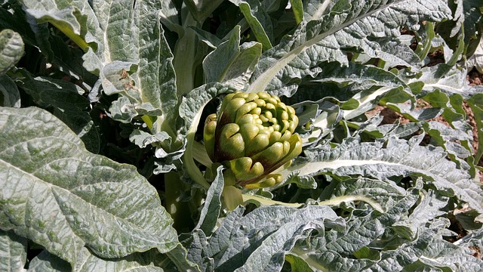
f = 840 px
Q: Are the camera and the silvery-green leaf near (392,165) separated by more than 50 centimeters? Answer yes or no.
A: yes
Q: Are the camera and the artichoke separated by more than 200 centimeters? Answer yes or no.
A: no
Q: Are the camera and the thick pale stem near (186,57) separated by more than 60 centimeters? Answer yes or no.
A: yes
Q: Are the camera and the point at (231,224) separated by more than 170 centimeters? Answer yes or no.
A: no
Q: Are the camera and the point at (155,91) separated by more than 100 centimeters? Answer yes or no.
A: no
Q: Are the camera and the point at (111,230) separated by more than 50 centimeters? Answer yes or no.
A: yes
